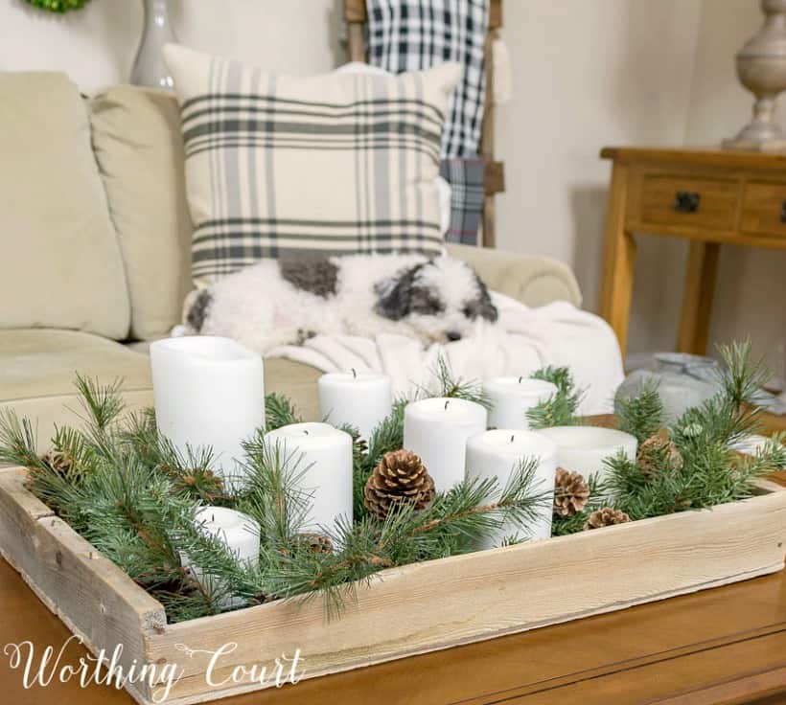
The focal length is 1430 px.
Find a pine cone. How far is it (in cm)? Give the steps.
Pixel: (398, 484)
Opposite edges: (363, 503), (425, 468)
Size in the image = sqrt((425 - 363)^2 + (503 - 468)^2) = 71 px
Actual size: about 6.5 cm
Distance from the camera = focal length * actual size / size in the image = 1430 * 6.5 / 71 = 130.9 cm
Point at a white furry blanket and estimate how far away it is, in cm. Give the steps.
Pixel: (484, 352)
Opposite edges: (268, 352), (619, 352)
Size in the image = 619 - 268 = 351 px
Actual size: about 58.8 cm
Distance from the camera = focal length * actual size / size in the image = 1430 * 58.8 / 351 = 239.6 cm
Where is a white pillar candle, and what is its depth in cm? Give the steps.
Pixel: (208, 396)
Opposite edges: (180, 338), (242, 472)
Size in the image = sqrt((242 - 180)^2 + (472 - 338)^2) = 148 px
Actual size: about 13.8 cm
Distance from the camera = focal length * actual size / size in the image = 1430 * 13.8 / 148 = 133.3 cm
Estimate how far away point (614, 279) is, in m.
3.394
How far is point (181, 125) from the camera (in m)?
2.638
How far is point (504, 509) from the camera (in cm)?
128.7
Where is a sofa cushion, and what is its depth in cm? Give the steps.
Pixel: (308, 162)
Opposite edges: (187, 159), (437, 165)
Size in the image = sqrt((437 - 187)^2 + (165 - 159)^2) = 250 px
Actual size: about 44.7 cm
Distance from the camera = focal length * actual size / size in the image = 1430 * 44.7 / 250 = 255.7 cm
